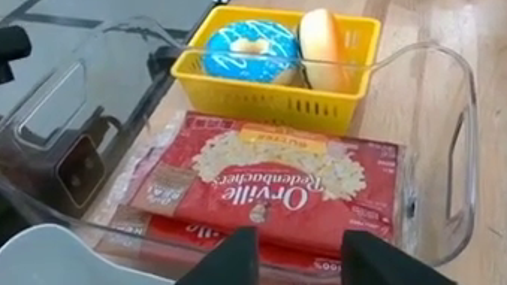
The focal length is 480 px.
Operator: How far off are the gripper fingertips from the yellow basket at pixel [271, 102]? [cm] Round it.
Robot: Approx. 27 cm
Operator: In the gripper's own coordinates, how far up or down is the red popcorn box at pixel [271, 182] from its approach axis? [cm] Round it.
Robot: Down: 6 cm
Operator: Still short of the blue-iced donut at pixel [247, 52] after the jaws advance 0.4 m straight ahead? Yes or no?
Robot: No
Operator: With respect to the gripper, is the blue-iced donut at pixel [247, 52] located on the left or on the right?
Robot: Left
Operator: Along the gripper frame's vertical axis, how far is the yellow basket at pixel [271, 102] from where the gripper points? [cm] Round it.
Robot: Down: 3 cm
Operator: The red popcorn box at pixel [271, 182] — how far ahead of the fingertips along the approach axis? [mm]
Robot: Approx. 185 mm
